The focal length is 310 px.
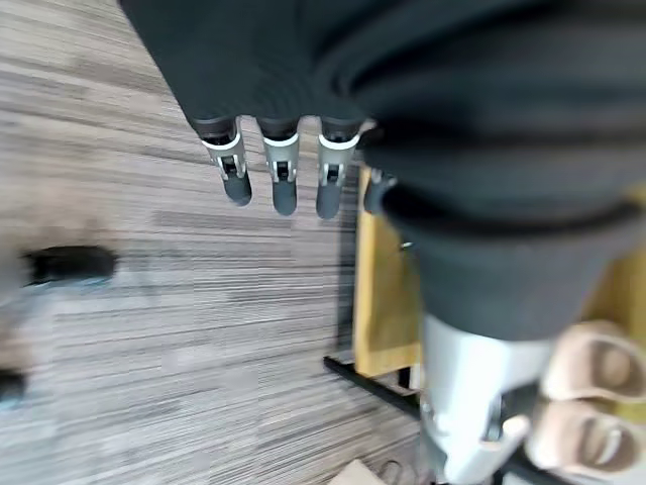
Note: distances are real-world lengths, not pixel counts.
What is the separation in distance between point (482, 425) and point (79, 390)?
0.652 metres

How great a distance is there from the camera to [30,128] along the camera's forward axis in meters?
0.488

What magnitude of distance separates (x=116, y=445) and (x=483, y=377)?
69.4 cm

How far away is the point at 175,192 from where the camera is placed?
61.3cm

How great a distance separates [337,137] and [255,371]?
690 mm

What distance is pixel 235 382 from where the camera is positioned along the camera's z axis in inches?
27.15

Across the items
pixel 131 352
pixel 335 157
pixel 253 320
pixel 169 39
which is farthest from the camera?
pixel 253 320

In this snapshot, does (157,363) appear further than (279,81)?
Yes

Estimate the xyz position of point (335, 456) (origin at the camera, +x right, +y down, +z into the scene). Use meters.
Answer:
(0.015, 0.522, 0.853)

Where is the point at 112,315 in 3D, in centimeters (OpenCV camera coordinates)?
(-38.2, 9.3, 55.4)

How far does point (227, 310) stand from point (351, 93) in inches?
26.34

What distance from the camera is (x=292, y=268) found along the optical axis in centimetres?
77.5

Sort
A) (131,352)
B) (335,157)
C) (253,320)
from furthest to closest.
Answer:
1. (253,320)
2. (131,352)
3. (335,157)

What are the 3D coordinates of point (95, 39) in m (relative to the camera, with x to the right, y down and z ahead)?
(-0.403, -0.383, 0.533)

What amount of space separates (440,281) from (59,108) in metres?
0.687

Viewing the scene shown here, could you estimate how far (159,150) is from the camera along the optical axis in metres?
0.595

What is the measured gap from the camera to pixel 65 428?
0.513 m

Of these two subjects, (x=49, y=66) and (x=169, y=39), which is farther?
(x=49, y=66)

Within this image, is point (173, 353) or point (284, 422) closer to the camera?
point (173, 353)

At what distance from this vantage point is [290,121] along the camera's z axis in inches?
4.52

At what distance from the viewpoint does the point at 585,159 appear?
5.0 centimetres

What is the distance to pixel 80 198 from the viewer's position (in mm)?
526

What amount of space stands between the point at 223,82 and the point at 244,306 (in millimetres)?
665
